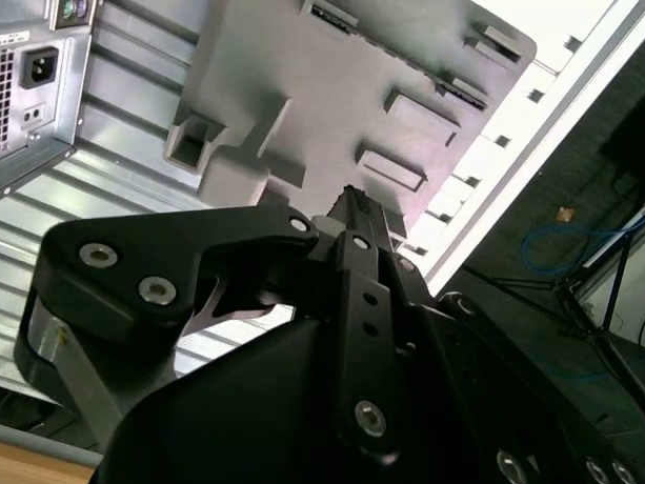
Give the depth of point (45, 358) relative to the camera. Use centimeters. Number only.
7.9

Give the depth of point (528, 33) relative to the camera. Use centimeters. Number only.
28.7

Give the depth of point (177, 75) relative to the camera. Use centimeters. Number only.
31.5

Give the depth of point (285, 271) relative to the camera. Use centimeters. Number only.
11.2

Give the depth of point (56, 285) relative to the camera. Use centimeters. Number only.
7.0

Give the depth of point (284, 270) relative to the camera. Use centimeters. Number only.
11.1

